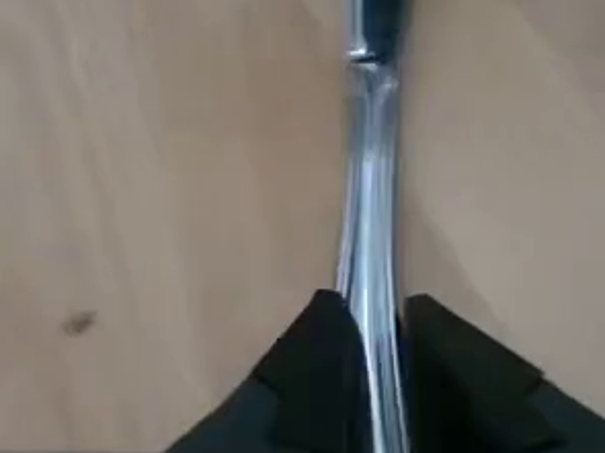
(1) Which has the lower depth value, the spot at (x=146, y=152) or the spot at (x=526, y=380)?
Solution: spot at (x=526, y=380)
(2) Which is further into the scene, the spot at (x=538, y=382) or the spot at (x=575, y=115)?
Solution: spot at (x=575, y=115)
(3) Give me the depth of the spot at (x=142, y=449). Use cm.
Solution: 8.0
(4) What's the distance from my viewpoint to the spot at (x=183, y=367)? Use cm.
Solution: 8.4
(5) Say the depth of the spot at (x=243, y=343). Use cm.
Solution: 8.4
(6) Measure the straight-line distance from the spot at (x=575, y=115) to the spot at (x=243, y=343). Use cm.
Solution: 5.8
